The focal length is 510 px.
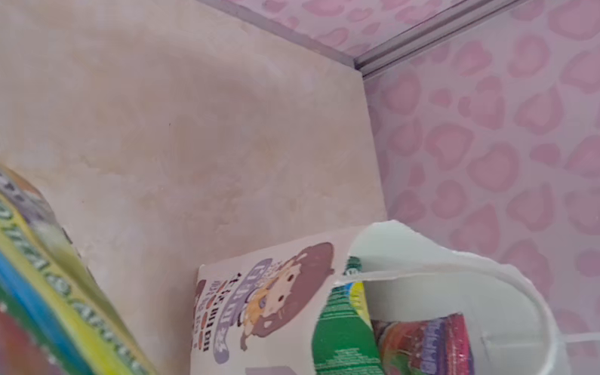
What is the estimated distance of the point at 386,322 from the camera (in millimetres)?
447

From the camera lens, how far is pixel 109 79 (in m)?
0.497

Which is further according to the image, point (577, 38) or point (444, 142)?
point (444, 142)

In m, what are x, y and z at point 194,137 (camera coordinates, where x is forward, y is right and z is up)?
(0.572, -0.125, 0.053)

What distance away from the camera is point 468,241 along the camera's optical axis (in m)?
0.861

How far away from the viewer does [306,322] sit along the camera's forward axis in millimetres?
297

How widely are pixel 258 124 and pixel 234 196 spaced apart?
0.114m

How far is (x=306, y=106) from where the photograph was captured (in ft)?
2.523

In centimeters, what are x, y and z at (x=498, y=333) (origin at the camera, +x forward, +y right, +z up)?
(43.2, 14.8, -10.6)

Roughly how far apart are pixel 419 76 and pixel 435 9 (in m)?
0.109

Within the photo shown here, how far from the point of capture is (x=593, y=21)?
78.3cm

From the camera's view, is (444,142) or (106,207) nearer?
(106,207)

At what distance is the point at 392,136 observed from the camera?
0.951 m

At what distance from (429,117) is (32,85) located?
66.5 centimetres

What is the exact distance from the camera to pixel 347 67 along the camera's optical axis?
0.900m

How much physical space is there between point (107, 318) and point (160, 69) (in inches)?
19.66

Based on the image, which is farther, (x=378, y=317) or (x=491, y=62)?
(x=491, y=62)
